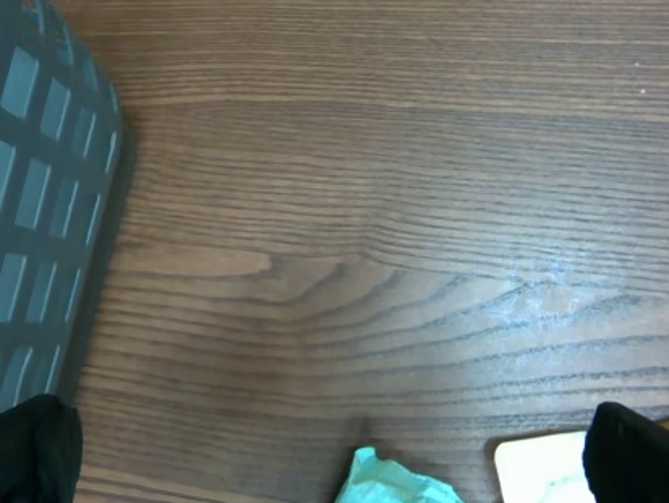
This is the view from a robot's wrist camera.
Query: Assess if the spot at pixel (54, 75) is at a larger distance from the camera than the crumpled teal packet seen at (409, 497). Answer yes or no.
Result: No
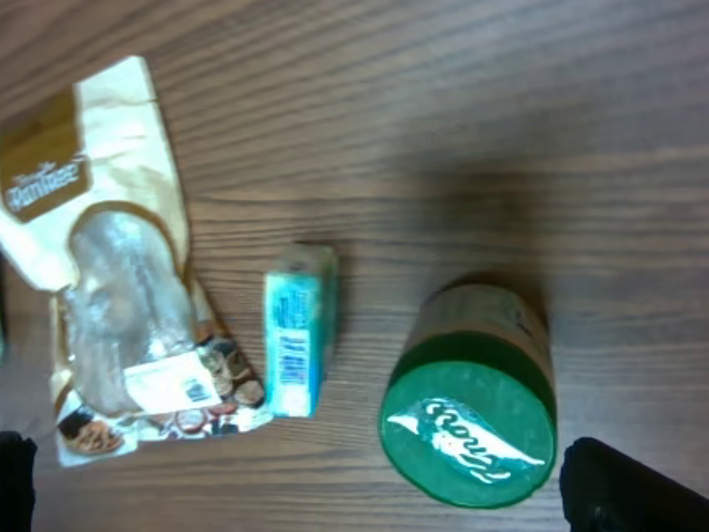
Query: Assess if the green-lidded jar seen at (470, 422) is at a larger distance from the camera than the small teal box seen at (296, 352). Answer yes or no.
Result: No
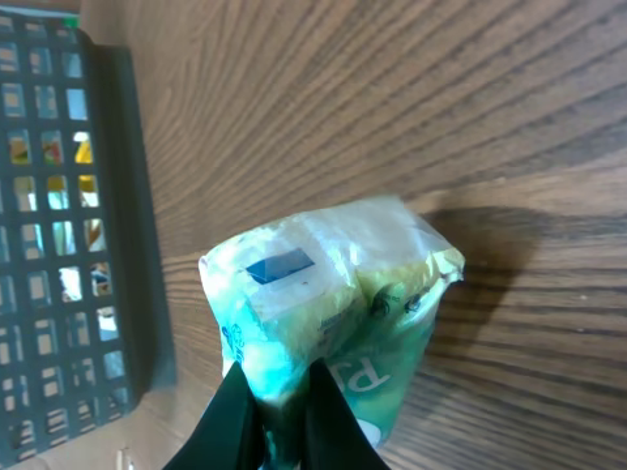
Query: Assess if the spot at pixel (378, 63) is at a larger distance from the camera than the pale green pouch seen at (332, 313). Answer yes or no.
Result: Yes
